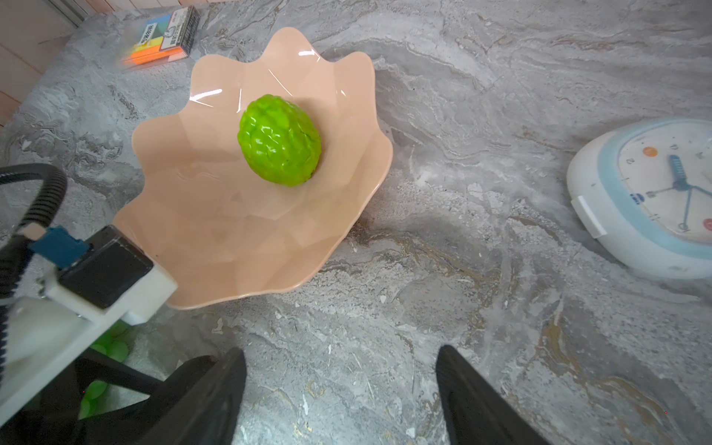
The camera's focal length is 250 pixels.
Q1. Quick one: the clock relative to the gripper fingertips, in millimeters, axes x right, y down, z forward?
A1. [200, -91, 78]

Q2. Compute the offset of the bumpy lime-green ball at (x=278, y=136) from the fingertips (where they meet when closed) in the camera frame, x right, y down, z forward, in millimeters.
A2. [-53, -114, 111]

